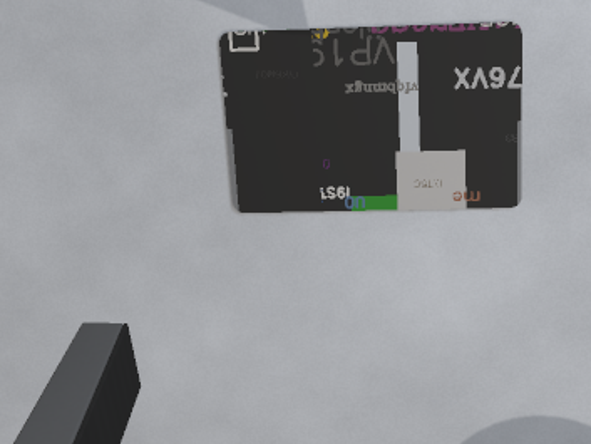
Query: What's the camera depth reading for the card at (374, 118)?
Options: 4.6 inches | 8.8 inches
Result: 8.8 inches
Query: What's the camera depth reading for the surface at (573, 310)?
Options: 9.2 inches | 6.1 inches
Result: 9.2 inches
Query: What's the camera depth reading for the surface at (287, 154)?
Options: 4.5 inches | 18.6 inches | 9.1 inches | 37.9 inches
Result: 9.1 inches
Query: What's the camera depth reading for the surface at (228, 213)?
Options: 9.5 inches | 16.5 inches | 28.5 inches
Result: 9.5 inches
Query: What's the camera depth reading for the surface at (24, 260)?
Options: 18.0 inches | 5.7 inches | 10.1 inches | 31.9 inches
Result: 10.1 inches
